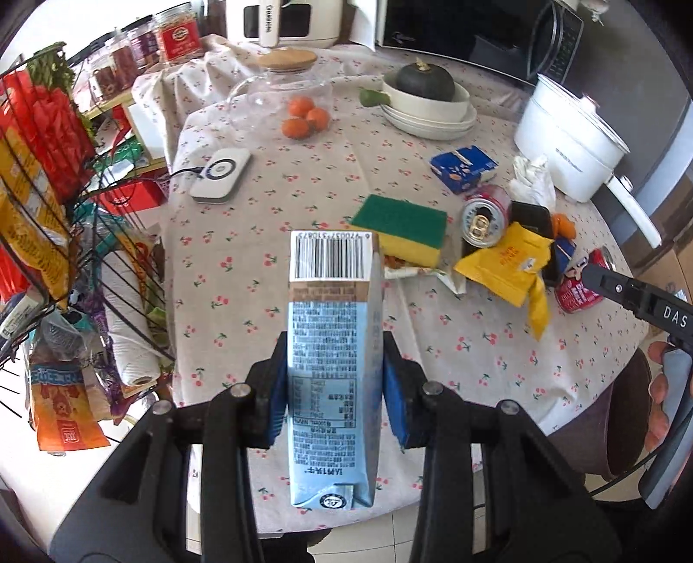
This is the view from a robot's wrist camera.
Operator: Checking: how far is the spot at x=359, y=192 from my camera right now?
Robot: It's 30.7 centimetres away.
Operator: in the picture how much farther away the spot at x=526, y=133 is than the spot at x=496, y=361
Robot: Around 13.7 centimetres deeper.
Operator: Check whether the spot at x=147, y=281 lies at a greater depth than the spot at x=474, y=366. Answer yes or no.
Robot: Yes.
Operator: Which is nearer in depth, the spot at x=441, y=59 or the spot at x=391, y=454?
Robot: The closer one is the spot at x=391, y=454.
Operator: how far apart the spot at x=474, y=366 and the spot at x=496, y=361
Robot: Estimated: 2.7 centimetres.
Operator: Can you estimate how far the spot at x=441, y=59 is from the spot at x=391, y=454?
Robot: Roughly 60.9 centimetres.
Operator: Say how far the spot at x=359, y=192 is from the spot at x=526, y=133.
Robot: I get 37.3 centimetres.
